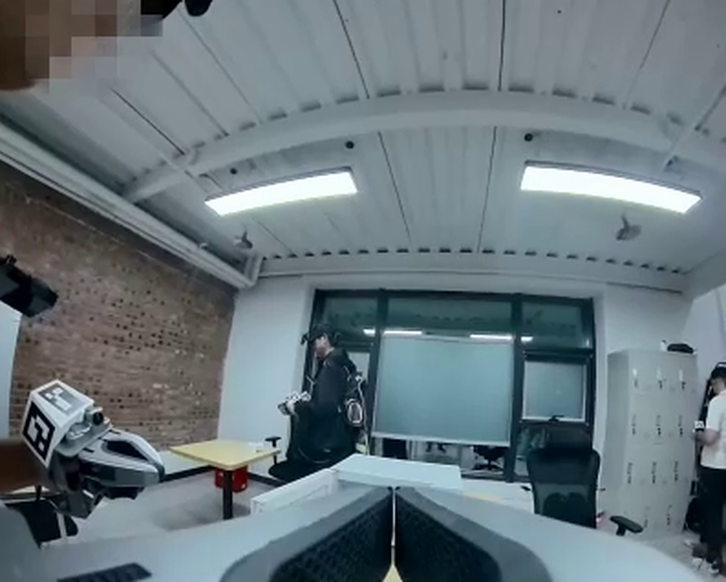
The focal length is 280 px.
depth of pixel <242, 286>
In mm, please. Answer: 3822 millimetres
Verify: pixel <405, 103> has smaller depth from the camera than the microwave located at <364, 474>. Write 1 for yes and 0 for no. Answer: 0
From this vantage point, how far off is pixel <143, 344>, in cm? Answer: 258.8 centimetres
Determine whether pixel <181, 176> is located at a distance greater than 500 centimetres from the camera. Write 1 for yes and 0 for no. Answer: 0
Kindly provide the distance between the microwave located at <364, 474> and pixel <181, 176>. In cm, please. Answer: 248.2 centimetres
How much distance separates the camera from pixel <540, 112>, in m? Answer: 1.234 metres
